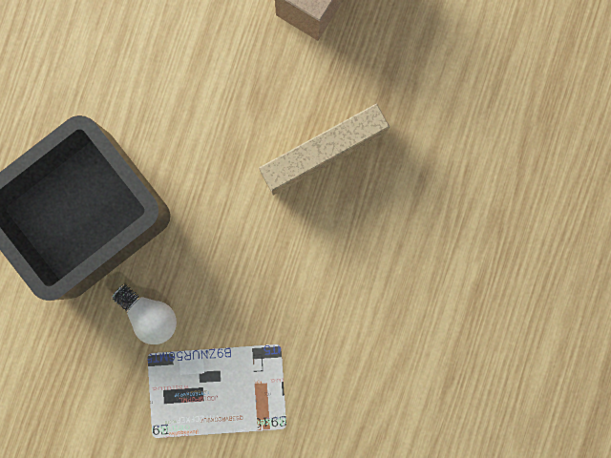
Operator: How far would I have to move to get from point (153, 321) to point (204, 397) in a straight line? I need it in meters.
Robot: 0.064
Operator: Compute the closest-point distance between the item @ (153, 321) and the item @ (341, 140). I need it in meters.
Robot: 0.096
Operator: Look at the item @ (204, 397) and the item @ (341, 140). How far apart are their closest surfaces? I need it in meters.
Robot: 0.096
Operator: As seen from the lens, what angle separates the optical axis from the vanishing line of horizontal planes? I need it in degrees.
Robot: 87
